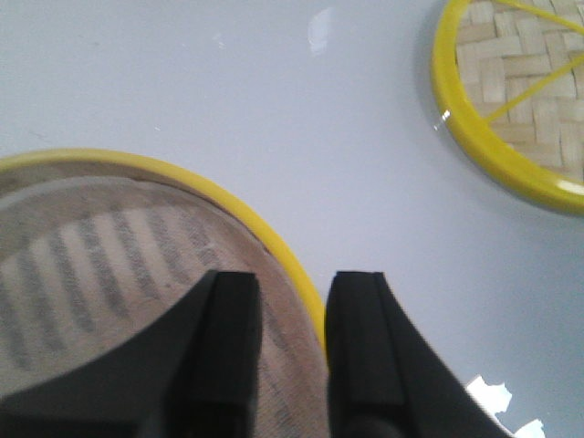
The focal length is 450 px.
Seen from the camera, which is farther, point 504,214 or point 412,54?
point 412,54

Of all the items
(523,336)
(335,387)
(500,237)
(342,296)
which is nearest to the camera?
(335,387)

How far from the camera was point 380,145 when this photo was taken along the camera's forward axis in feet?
1.08

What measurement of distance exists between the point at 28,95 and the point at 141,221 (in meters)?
0.18

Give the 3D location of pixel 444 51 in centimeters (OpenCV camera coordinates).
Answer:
(11.2, -10.8, 33.1)

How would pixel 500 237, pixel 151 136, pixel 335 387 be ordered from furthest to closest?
1. pixel 151 136
2. pixel 500 237
3. pixel 335 387

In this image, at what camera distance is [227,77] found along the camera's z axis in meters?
0.35

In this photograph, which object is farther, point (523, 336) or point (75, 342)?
point (523, 336)

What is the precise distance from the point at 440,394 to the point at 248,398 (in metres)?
0.03

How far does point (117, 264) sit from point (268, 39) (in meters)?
0.22

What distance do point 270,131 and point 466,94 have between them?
143 millimetres

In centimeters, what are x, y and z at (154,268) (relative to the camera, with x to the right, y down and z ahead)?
(-7.3, 3.7, 23.9)

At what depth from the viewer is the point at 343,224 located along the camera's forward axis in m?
0.31

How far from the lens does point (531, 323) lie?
28.6 centimetres

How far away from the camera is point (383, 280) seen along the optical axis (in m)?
0.11

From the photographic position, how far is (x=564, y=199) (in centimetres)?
30.3

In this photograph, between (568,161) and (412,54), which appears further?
(412,54)

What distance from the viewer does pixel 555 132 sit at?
0.30 meters

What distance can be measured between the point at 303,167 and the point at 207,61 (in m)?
0.12

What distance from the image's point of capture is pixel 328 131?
33.3cm

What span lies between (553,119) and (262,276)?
0.22 m

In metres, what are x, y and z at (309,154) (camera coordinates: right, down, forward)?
(0.013, -0.032, 0.327)

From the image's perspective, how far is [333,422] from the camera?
0.251 ft
